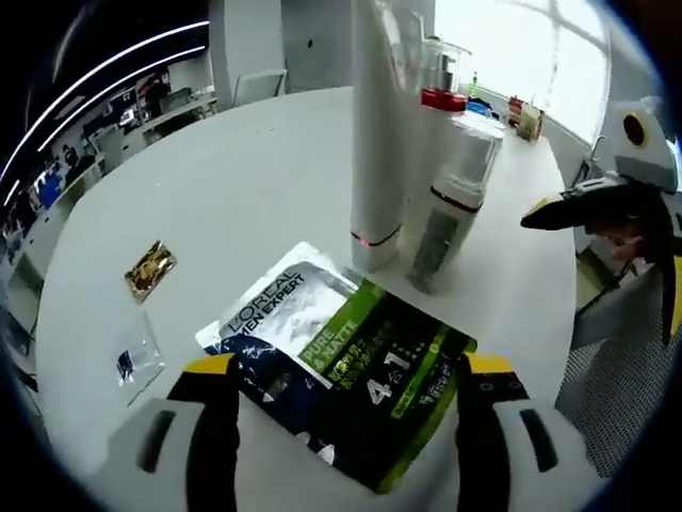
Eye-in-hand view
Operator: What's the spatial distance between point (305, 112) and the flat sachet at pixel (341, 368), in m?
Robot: 0.64 m.
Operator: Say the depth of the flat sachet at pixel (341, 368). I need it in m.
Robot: 0.12 m.
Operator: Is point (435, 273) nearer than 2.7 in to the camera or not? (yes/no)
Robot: No.
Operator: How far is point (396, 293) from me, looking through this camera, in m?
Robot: 0.16 m.
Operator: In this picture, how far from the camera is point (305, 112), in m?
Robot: 0.54 m.
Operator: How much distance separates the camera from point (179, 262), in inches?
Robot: 7 in.
